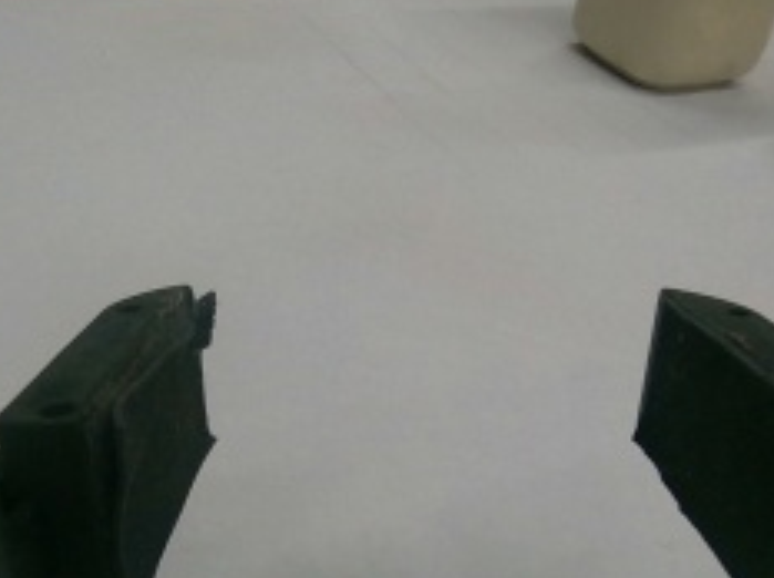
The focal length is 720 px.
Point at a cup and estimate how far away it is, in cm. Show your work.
Location: (682, 28)
Edges: (576, 39), (765, 39)
Span in the image = 765 - 576 = 189 px
Real span ≈ 9.1 cm
Distance from the camera = focal length × real span / span in the image = 720 × 9.1 / 189 = 34.7 cm
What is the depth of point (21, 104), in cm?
27.7
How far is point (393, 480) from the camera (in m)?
0.166
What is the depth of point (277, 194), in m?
0.249
